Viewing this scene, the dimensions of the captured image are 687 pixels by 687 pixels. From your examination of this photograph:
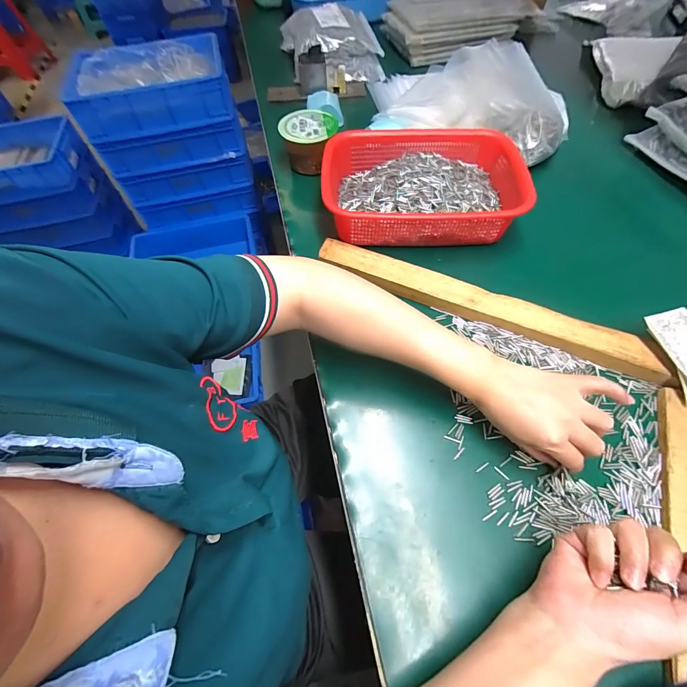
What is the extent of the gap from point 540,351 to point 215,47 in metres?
1.231

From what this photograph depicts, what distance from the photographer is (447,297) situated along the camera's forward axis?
17.04 inches

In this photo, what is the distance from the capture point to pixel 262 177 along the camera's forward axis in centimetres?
171.8

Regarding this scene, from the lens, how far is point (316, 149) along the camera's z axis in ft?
1.830

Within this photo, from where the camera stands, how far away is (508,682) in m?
0.225

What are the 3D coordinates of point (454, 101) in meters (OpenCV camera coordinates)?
(0.198, -0.432, 0.607)

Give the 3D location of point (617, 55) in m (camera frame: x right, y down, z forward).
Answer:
(0.589, -0.617, 0.730)

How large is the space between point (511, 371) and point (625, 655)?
0.203 m

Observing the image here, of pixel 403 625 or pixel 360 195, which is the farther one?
pixel 360 195

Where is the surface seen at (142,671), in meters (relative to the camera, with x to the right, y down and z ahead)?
(-0.082, 0.134, 0.139)

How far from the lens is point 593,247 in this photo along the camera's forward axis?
523 mm

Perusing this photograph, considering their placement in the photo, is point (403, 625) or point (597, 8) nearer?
point (403, 625)

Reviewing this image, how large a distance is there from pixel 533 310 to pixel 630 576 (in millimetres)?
275

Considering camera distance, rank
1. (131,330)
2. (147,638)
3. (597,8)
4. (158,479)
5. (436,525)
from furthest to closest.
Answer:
(597,8) > (436,525) > (131,330) > (158,479) > (147,638)

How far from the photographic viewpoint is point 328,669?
0.444 metres

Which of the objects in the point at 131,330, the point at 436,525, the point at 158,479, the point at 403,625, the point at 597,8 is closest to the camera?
the point at 158,479

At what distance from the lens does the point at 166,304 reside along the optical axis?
0.790ft

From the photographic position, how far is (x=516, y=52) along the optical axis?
18.30 inches

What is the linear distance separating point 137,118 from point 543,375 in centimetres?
114.4

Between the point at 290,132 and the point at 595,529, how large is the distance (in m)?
0.653

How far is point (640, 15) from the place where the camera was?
0.826 m

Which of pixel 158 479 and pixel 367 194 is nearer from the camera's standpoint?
pixel 158 479

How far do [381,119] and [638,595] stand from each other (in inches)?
29.71
